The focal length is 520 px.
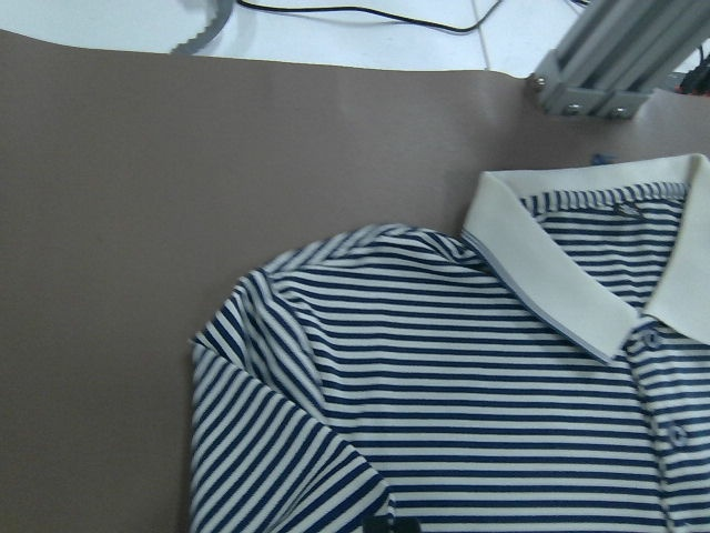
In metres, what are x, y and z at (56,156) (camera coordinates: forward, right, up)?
(0.251, -0.146, 0.055)

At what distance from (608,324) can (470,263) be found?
79mm

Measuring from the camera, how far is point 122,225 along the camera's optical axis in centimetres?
24.5

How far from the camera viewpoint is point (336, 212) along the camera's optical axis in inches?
10.71

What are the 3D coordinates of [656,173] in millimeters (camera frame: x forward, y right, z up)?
(317, 185, 59)

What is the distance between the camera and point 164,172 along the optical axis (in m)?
0.260

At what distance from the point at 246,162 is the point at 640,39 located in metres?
0.218

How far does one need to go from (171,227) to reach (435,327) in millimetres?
138

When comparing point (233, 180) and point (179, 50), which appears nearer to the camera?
point (233, 180)

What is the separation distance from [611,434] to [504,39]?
1.286 feet

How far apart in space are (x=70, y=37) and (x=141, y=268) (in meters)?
0.275

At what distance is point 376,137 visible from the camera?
295 millimetres

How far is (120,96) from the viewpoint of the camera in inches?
10.67

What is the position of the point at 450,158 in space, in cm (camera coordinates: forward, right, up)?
(30.1, 5.6, 6.5)

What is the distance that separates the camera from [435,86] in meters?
0.316

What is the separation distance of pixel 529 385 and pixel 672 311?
99 millimetres

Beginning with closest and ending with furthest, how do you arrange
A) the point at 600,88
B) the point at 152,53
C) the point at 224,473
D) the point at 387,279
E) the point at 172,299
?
the point at 224,473 → the point at 172,299 → the point at 387,279 → the point at 152,53 → the point at 600,88

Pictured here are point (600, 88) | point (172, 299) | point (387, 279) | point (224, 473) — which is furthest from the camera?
point (600, 88)

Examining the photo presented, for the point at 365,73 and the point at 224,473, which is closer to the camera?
the point at 224,473

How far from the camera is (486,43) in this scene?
0.492 meters

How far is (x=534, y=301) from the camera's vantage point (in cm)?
26.5

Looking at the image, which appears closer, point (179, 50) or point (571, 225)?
point (571, 225)

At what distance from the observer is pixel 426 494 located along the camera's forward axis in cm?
22.1
